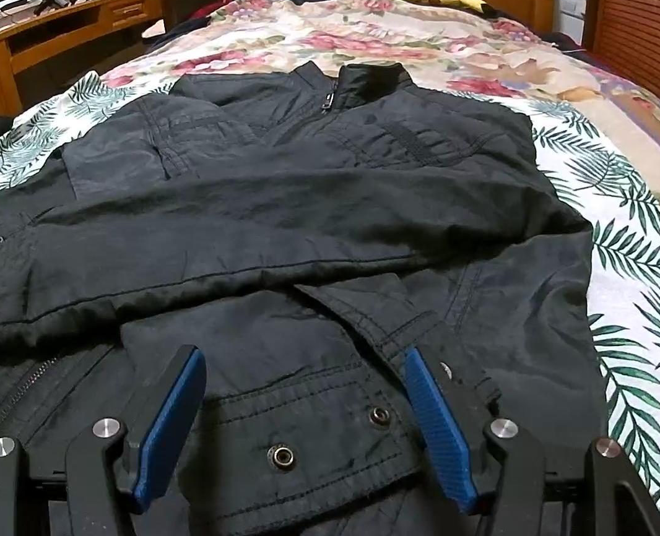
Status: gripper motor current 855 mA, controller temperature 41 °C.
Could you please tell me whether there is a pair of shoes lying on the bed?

No, there are no shoes visible on the bed.

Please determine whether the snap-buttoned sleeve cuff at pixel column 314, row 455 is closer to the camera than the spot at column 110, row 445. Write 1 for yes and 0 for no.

0

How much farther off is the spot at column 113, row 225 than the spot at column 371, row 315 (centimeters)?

approx. 3.5 centimeters

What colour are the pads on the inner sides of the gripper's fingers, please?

Blue.

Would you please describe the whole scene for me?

A garment with a zip and long sleeves is spread out on a bed, with one sleeve folded across its front. The bed is covered in leaf-patterned and floral fabrics, and wooden furniture can be seen in the background. The jaws of a gripper reach in from the bottom of the view.

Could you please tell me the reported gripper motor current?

855 mA.

